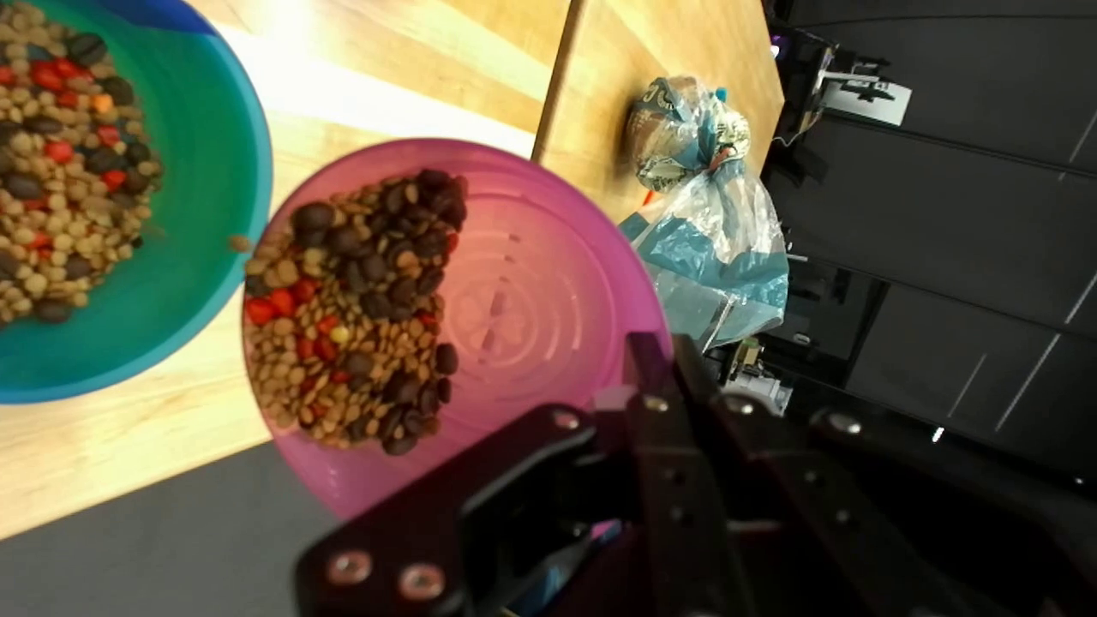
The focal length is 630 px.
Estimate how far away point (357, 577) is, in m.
0.081
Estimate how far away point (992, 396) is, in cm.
481.4
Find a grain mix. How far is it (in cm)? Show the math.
Location: (352, 365)
Opposite edges: (343, 447), (359, 189)
Apparent size = √((359 - 343)² + (447 - 189)²) = 258 px
Real size ≈ 7.3 cm
Depth = focal length · real size / apparent size = 630 · 7.3 / 258 = 17.8 cm
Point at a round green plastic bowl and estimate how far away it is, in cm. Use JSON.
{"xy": [165, 292], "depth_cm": 21.4}
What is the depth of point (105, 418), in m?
0.249
